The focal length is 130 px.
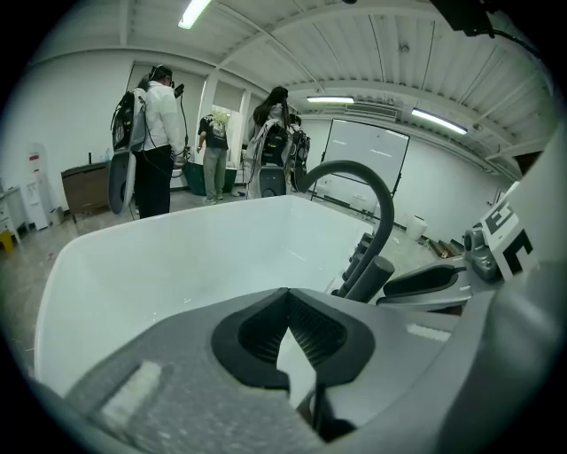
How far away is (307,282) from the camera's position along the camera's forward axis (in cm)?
88.6

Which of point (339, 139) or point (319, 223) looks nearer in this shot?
point (319, 223)

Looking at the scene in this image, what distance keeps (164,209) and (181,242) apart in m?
0.681

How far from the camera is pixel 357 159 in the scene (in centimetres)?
168.2

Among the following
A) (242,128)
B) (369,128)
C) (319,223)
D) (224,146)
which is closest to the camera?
(319,223)

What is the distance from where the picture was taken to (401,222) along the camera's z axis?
292.0 cm

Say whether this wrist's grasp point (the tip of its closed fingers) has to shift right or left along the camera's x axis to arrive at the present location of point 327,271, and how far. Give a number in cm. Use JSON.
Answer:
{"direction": "right", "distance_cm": 31.7}

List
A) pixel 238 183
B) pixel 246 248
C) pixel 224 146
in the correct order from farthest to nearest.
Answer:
pixel 238 183 > pixel 224 146 > pixel 246 248

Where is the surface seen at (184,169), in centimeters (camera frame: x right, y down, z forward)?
(-176.8, -95.4, 192.2)

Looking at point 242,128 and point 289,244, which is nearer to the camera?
point 289,244

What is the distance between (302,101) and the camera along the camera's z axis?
3044 mm

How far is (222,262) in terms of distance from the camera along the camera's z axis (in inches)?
28.56

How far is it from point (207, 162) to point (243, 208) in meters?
1.538

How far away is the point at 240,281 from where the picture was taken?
30.90 inches

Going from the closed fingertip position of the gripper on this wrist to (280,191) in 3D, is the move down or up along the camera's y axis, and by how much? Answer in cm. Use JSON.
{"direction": "up", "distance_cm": 38.5}

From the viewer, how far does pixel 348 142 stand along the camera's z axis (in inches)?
65.71

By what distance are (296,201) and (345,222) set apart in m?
0.433

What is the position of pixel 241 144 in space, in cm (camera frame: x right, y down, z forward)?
(-108.6, -194.7, 291.6)

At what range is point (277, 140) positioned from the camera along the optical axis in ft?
3.618

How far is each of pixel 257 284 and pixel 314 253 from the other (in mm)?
502

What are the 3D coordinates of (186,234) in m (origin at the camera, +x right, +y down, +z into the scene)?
(-0.462, 0.048, 0.539)

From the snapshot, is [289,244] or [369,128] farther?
[369,128]

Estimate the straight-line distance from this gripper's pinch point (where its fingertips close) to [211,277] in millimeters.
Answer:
753

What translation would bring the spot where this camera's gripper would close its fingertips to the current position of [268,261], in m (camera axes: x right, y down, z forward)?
(-0.136, 0.229, 0.884)

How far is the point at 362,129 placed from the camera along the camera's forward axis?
59.12 inches

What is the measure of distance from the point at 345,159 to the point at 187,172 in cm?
262.3

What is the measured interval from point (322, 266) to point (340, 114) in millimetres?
3974
